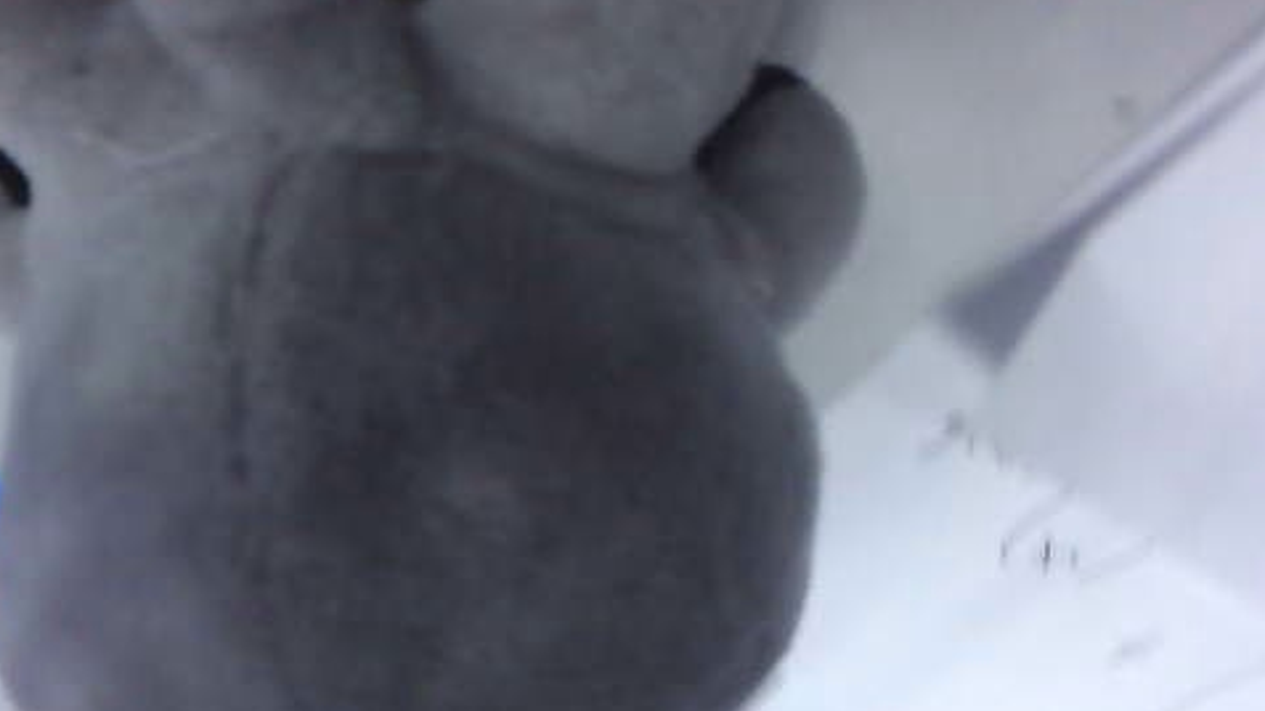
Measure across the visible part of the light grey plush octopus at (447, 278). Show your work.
Real size ≈ 7.0 cm
Edges: (14, 335), (856, 226)
Apparent size = √((856 − 14)² + (335 − 226)²) = 849 px
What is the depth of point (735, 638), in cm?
7.9
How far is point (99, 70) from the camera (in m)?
0.090
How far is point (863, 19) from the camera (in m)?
0.112
